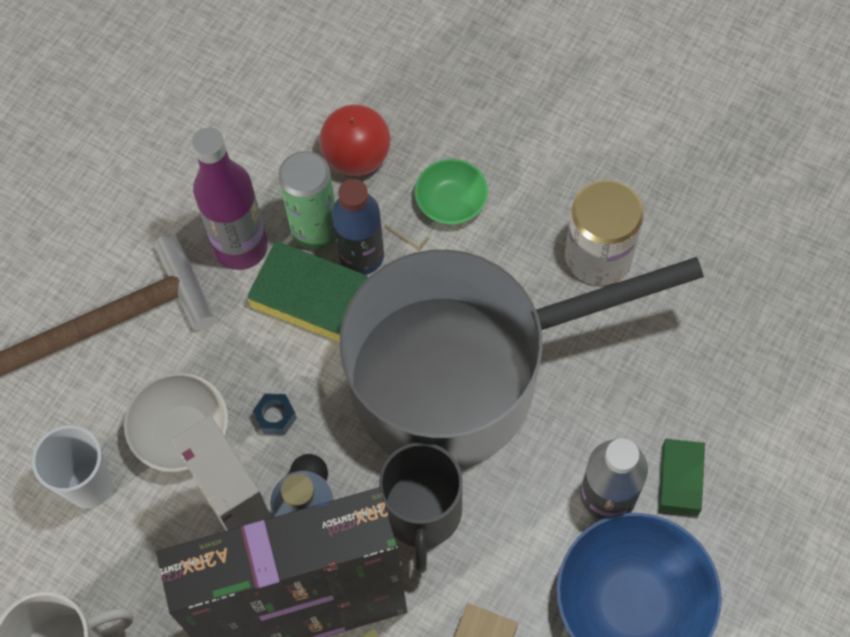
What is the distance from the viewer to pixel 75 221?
5.298ft

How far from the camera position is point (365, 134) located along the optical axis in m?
1.570

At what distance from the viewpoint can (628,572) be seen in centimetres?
144.6

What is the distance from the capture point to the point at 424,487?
1.484m

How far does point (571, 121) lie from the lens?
1.651 meters

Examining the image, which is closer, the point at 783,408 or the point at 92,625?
the point at 92,625

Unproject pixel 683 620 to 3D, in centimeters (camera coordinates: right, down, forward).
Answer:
(25.2, 29.6, 141.9)

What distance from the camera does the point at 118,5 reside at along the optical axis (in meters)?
1.725

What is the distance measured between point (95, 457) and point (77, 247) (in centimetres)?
26.0

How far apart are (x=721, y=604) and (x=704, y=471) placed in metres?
0.155

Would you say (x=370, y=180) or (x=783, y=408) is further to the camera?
(x=370, y=180)

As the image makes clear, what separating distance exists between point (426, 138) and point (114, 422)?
1.542 feet

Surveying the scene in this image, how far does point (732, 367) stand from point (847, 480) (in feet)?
0.539

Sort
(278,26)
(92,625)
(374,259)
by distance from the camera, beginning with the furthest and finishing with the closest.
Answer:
(278,26)
(374,259)
(92,625)

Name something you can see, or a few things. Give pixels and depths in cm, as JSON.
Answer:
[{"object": "bottle", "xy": [358, 227], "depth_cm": 148.2}, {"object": "block", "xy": [682, 477], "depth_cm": 146.2}]

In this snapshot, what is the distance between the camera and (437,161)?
160.8cm

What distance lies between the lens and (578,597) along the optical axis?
1425mm

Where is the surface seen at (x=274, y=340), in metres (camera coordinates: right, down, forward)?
(-0.162, 0.023, 1.555)
